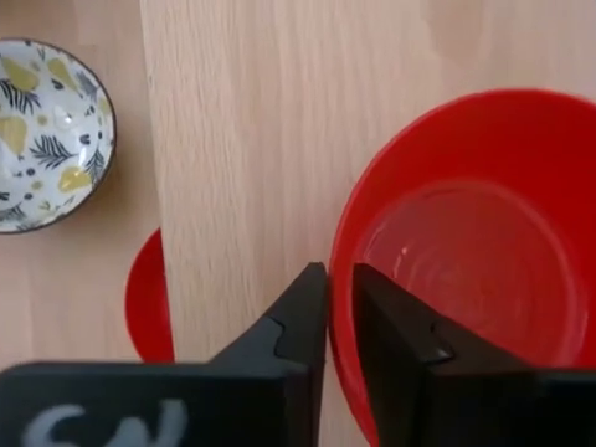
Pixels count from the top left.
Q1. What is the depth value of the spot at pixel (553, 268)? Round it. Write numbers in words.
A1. Fourteen centimetres

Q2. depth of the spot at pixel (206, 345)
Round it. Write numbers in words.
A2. Fifteen centimetres

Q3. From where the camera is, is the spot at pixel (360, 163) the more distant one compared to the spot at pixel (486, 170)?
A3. Yes

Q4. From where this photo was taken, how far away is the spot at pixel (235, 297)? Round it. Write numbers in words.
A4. Sixteen centimetres

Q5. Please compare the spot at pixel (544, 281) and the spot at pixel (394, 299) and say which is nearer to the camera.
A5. The spot at pixel (394, 299)

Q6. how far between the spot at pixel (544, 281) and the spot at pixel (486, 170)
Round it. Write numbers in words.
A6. Five centimetres

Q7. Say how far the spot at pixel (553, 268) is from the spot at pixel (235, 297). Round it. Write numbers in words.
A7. Twelve centimetres

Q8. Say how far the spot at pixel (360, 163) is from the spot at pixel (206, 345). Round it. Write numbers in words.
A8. Ten centimetres

